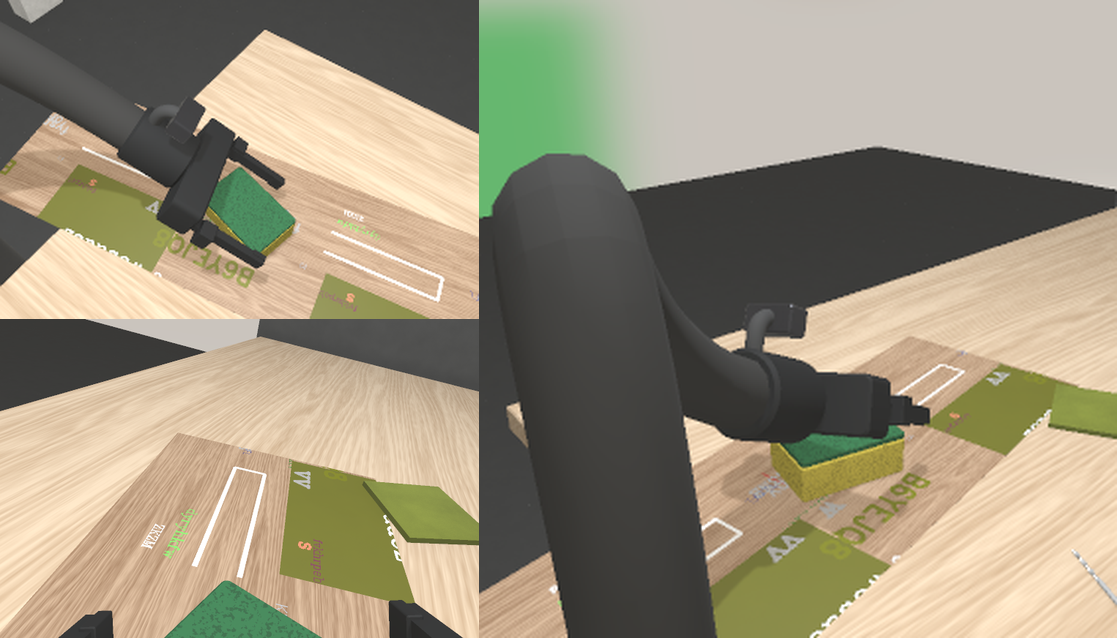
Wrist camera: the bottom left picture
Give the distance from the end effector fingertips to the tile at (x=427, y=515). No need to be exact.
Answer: 0.24 meters in a straight line.
